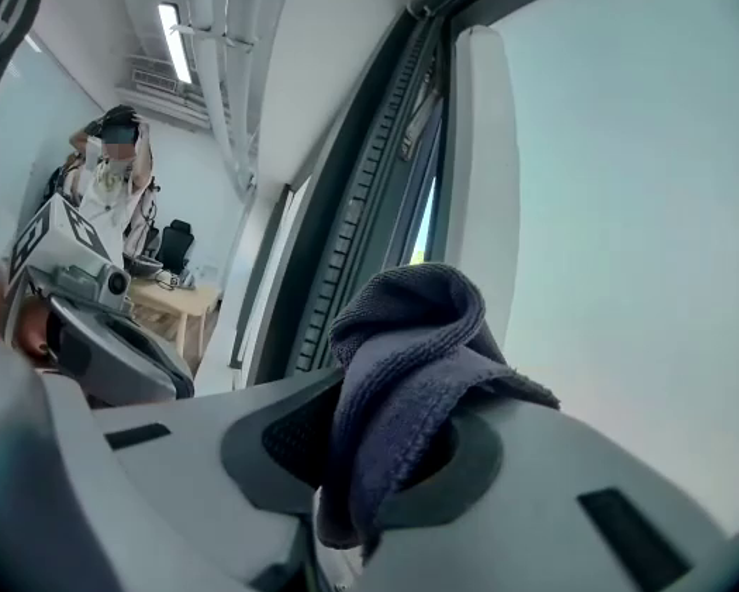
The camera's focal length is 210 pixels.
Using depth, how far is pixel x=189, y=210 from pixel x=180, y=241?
42.9 cm.
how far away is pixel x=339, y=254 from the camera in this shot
19.3 cm.
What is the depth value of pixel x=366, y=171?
18.5 cm.
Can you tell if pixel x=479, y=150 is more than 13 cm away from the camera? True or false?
True.
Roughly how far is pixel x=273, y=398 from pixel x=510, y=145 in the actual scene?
31.6 cm.
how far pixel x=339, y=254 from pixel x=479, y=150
23.1 cm.
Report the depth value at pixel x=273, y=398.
7.6 cm.
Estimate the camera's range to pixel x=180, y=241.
214.4 cm.
